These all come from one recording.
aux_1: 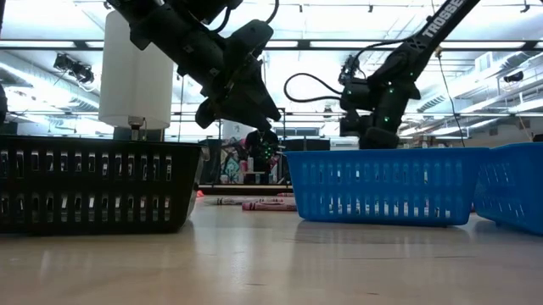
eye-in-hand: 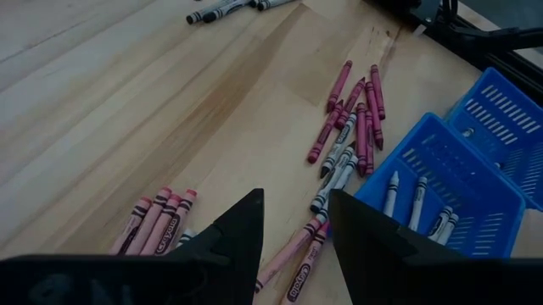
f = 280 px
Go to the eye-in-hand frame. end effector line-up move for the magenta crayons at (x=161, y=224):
88 mm to the left and 55 mm down
